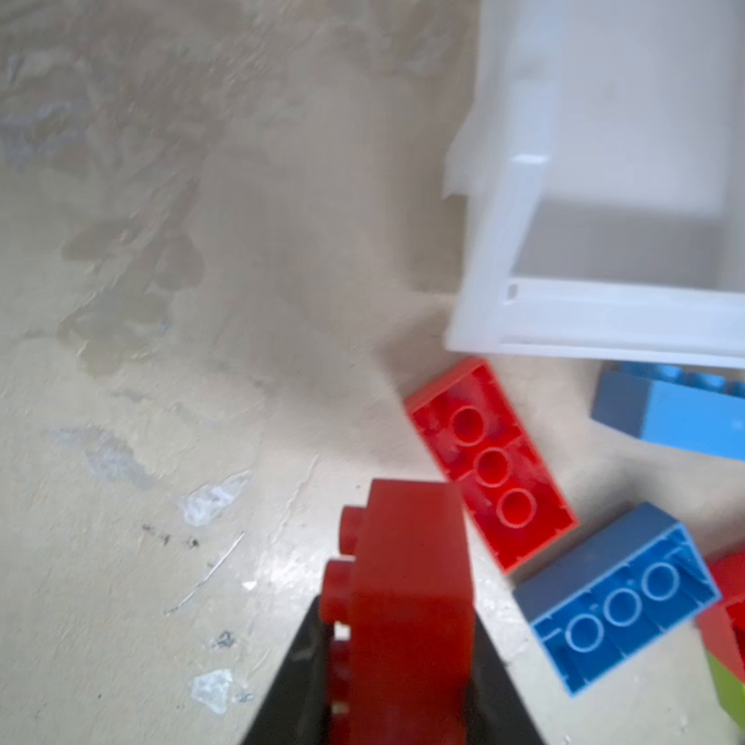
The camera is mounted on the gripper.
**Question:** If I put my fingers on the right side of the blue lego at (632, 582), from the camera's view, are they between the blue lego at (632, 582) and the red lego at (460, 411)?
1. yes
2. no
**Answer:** 2

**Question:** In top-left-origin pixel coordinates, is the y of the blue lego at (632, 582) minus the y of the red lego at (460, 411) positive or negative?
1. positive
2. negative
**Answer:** 1

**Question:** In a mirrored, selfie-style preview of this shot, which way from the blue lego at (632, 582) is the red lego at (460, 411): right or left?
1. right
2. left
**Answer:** 1

